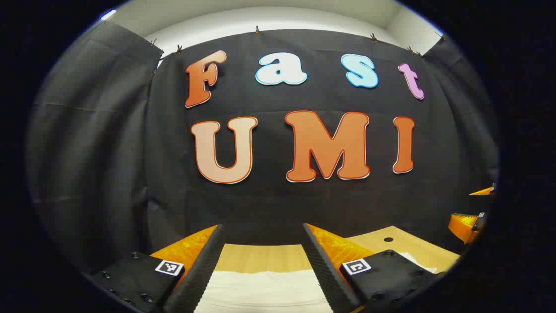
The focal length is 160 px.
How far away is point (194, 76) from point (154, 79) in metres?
0.288

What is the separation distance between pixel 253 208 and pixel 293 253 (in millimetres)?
319

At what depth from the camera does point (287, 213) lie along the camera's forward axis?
27.49 inches

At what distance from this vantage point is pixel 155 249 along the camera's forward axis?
50.4 cm

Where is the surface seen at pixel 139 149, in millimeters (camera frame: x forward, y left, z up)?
(587, 701, 48)

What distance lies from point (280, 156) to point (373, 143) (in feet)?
1.430

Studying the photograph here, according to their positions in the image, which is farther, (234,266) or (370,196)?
(370,196)

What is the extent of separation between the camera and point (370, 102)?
631 millimetres

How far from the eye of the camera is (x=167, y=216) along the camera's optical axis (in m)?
0.617

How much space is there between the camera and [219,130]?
0.695 m

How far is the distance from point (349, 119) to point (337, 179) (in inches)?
11.94

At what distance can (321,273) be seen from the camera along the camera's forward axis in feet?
0.268

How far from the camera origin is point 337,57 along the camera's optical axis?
25.11 inches

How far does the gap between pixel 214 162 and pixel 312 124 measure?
47.9cm

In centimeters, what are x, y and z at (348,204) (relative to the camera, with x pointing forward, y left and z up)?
(66.4, -33.4, -25.2)

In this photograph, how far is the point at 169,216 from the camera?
0.624 metres

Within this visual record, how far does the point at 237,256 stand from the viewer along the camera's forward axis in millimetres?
584

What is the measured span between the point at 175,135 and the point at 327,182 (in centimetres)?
78.9

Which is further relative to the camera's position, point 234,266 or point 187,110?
point 187,110

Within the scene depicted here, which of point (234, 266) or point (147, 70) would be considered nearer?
point (234, 266)

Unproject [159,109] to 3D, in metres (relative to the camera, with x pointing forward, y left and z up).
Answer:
(0.657, 0.636, 0.301)
